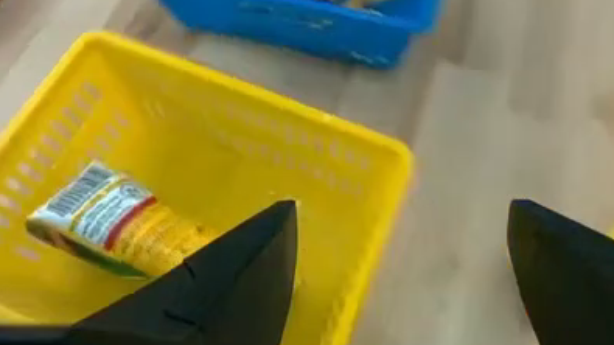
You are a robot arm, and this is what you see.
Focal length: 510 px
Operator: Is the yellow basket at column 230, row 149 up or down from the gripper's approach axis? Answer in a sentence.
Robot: In the end effector's frame, the vertical direction toward the yellow basket at column 230, row 149 is down.
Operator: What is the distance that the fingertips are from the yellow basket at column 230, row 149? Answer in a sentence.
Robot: The distance from the fingertips to the yellow basket at column 230, row 149 is 0.161 meters.
